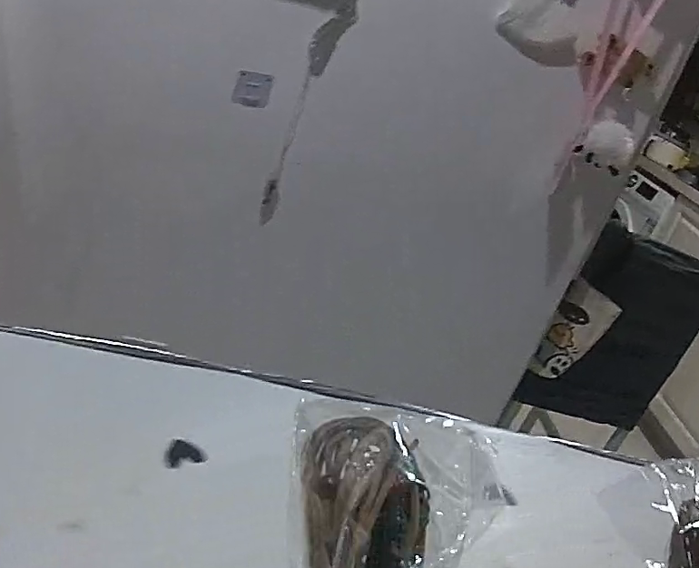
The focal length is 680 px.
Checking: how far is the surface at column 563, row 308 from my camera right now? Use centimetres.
approximately 136.0 cm
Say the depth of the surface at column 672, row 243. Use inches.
approximately 100.8 in
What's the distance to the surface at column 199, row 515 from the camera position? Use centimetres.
approximately 40.4 cm
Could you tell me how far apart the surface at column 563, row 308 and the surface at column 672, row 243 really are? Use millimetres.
approximately 1501 mm
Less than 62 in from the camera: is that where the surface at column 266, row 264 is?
yes
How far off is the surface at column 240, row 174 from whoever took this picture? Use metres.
approximately 1.114 m
